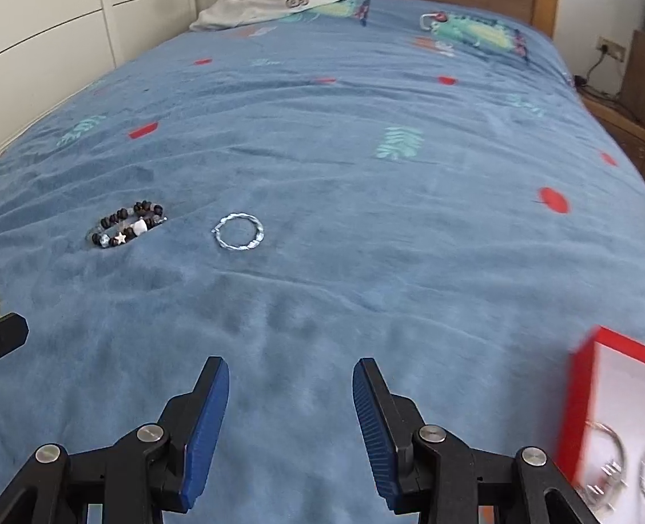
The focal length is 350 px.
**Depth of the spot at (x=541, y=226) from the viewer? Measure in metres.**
0.310

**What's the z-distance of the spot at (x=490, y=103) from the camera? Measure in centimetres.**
54.3

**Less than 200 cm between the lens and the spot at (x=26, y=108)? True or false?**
True.

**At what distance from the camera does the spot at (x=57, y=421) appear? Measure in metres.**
0.174

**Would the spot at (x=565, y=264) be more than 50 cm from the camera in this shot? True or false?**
False.

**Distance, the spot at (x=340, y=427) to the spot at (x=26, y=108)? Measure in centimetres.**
135.9

